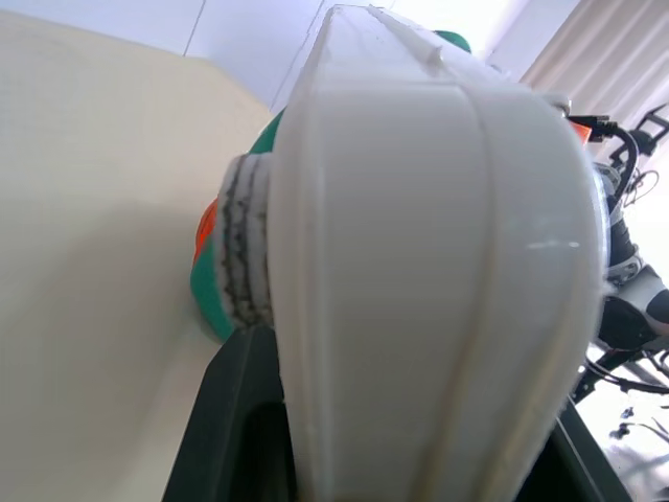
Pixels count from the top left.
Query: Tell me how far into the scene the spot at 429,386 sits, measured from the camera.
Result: Around 0.060 metres.
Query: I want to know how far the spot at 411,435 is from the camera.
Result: Around 0.063 metres.
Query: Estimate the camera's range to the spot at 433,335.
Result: Around 0.058 metres.
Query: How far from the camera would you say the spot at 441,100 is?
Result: Around 0.063 metres.
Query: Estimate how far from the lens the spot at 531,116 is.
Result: Around 0.062 metres.
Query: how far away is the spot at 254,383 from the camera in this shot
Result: Around 0.067 metres.
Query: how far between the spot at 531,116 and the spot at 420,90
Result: Around 0.017 metres.
